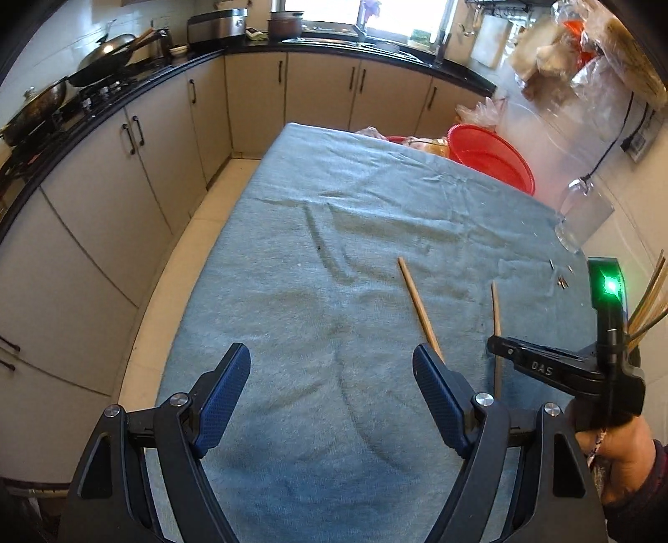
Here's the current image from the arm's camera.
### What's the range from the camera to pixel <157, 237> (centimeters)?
Looks like 90.0 cm.

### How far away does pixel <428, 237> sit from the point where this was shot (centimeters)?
It's 30.7 cm away.

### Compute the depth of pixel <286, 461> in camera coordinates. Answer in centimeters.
Around 16.2 cm.

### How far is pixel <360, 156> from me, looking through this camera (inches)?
It's roughly 15.1 in from the lens.

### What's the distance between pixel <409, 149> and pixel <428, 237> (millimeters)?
I get 225 mm.

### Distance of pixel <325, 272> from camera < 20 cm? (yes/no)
no

